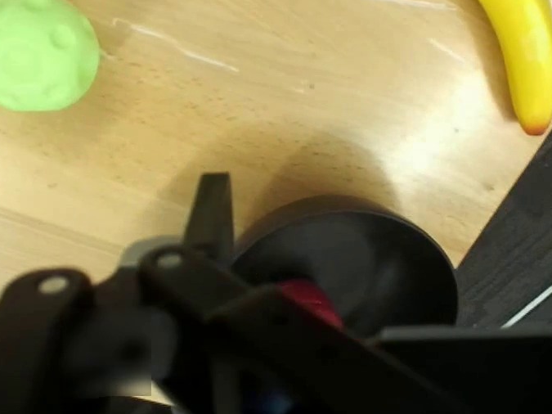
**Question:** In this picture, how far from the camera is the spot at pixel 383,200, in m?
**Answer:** 0.429 metres

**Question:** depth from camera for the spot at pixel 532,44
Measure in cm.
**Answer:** 35.2 centimetres

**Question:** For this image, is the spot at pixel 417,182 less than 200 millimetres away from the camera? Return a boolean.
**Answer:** False

